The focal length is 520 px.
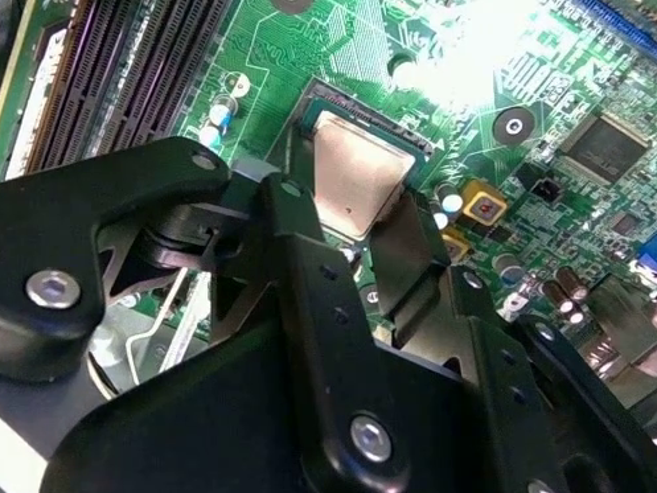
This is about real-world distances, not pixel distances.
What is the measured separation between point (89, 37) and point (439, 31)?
92 mm

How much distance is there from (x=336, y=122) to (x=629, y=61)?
83mm

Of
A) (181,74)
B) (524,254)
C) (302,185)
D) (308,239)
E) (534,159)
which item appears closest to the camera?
(308,239)

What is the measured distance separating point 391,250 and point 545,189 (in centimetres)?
5.0

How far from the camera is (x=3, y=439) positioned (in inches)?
2.34

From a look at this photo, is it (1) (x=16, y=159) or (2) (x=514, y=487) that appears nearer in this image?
(2) (x=514, y=487)

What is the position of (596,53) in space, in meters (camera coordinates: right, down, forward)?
(0.074, -0.053, 0.144)

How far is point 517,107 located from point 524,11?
0.088ft

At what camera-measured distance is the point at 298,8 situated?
0.441ft

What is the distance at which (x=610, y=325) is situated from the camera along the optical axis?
18.1 cm

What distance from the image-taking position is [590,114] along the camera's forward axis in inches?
6.07

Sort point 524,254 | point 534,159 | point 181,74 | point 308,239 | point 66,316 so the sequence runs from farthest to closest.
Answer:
point 524,254
point 534,159
point 181,74
point 308,239
point 66,316

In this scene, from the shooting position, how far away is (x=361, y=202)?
0.163 m

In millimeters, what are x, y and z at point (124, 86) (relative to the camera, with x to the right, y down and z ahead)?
(-56, -44, 140)

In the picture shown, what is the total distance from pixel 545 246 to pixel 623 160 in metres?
0.036

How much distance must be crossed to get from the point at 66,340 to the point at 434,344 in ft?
0.248

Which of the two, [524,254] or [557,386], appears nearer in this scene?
[557,386]

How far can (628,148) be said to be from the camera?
0.161 meters

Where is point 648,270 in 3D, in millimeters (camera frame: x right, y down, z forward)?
(109, 8, 184)

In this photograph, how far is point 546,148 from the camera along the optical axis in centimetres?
16.0

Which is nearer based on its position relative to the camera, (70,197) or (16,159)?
(70,197)

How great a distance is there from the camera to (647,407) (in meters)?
0.149

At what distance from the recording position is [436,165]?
0.532 feet
